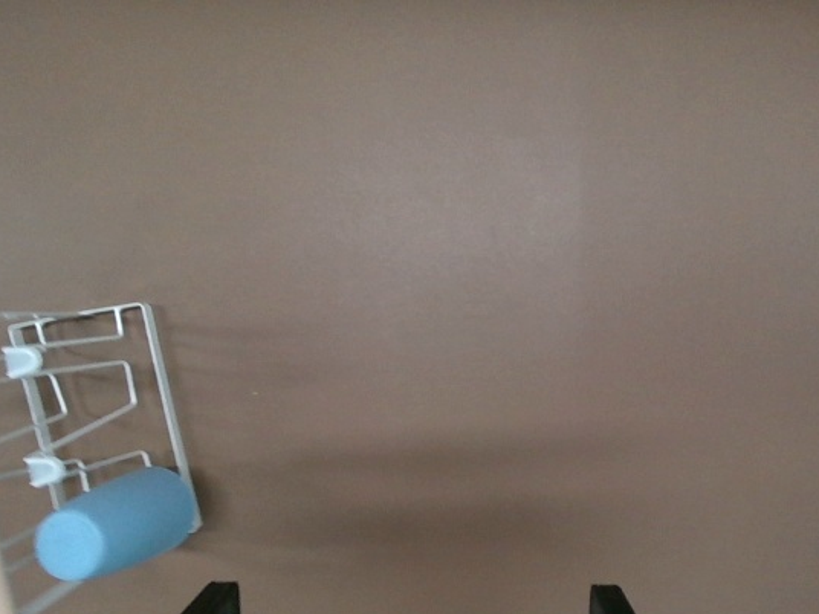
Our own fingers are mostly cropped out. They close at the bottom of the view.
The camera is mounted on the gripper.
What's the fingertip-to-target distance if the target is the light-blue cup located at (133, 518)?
Measured from the fingertips, the light-blue cup located at (133, 518) is 0.386 m away.
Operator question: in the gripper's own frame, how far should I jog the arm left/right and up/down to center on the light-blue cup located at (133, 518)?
The sideways and vertical offset from the gripper's axis to the light-blue cup located at (133, 518) is 0.243 m to the left and 0.078 m down.
